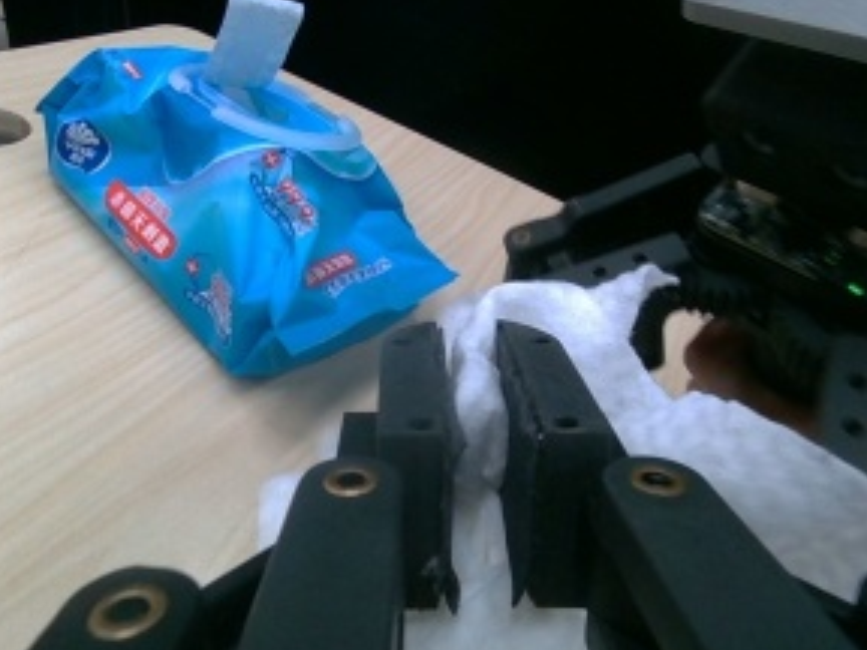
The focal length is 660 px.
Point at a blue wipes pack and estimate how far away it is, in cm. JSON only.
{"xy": [227, 179], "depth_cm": 26.8}
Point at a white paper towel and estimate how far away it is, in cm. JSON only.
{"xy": [841, 531], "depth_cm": 9.1}
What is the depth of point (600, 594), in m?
0.075
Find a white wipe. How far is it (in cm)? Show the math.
Pixel: (263, 16)
Opposite edges: (219, 32), (286, 52)
Size in the image = sqrt((286 - 219)**2 + (52 - 32)**2) = 70 px
Physical size ~ 3.2 cm
Depth = focal length * physical size / size in the image = 660 * 3.2 / 70 = 30.2 cm
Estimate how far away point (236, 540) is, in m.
0.227
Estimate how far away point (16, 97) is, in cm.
40.0
